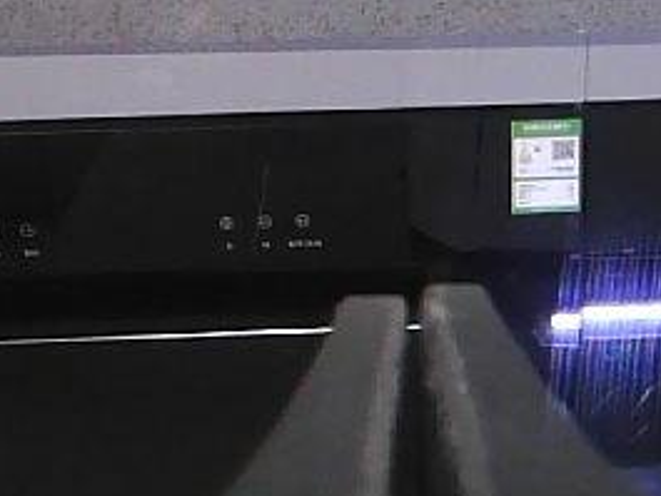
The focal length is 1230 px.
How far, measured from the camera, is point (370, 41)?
29.23 inches

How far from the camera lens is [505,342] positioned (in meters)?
0.107

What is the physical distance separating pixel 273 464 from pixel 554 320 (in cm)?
76.6

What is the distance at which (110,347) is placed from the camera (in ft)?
2.727

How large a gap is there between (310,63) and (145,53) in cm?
10.0

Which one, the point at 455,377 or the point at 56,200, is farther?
the point at 56,200

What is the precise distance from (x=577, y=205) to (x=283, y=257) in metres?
0.194

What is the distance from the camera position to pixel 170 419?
87.8 centimetres

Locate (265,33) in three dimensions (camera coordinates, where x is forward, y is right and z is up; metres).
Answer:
(0.743, -0.040, 0.128)

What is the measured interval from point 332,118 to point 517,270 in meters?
0.161

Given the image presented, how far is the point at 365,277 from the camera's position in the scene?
830 mm

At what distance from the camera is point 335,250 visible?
32.31 inches

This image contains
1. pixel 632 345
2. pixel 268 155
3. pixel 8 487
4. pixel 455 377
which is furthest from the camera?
pixel 8 487

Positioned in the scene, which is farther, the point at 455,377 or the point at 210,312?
the point at 210,312

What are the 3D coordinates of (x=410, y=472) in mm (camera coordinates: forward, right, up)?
(116, 7, -20)

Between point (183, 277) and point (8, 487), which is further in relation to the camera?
point (8, 487)

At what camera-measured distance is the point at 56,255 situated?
0.828m

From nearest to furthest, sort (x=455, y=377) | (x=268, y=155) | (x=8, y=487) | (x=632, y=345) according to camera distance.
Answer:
(x=455, y=377)
(x=268, y=155)
(x=632, y=345)
(x=8, y=487)

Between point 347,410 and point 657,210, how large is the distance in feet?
2.404

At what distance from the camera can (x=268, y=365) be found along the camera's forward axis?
0.844 m

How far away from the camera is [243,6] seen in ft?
2.404

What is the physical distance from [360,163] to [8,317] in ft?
0.833

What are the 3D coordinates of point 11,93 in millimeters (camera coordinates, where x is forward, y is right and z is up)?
(771, -195, 95)
